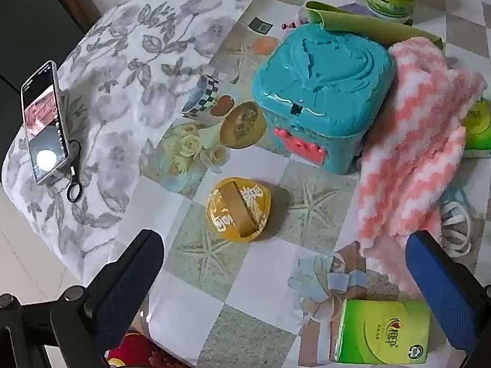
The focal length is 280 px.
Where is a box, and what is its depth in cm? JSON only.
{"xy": [322, 96], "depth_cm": 16.6}
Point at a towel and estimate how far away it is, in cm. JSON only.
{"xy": [404, 148], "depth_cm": 18.4}
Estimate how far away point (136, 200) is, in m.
0.23
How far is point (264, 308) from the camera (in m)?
0.19
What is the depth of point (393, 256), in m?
0.19
